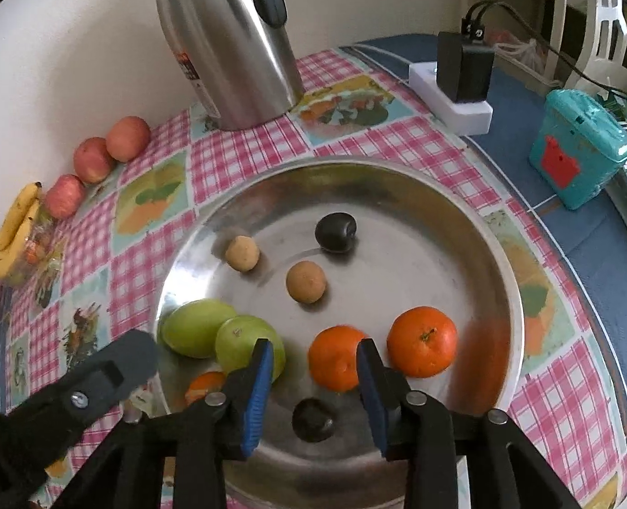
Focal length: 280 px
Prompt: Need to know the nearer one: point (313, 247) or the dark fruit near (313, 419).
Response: The dark fruit near (313, 419)

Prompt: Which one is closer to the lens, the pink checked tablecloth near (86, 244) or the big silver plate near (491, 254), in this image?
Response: The big silver plate

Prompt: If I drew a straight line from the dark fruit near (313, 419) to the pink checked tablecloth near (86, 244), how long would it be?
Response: 35.8 centimetres

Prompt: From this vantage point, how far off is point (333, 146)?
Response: 24.9 centimetres

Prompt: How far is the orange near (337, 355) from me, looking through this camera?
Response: 13.6 centimetres

